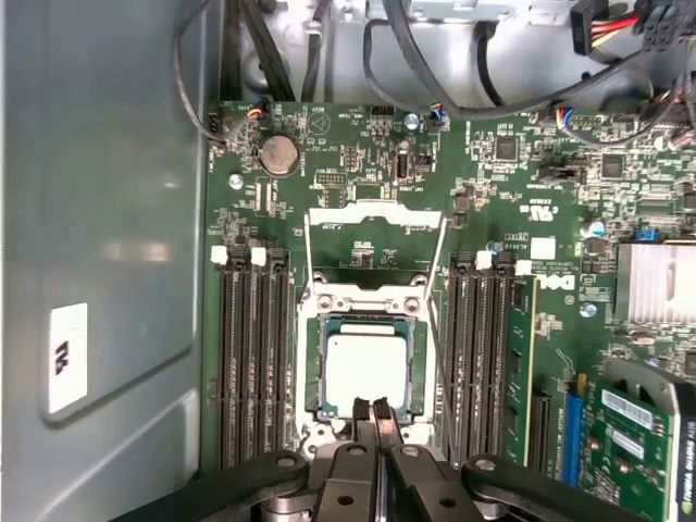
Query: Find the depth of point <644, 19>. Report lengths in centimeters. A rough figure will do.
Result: 17
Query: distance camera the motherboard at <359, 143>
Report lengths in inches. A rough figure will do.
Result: 9
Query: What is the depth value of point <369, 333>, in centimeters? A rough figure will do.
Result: 23
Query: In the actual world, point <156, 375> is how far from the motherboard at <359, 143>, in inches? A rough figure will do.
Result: 6
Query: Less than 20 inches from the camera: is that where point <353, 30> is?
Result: Yes
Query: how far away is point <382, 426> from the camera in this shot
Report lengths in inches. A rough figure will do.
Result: 6
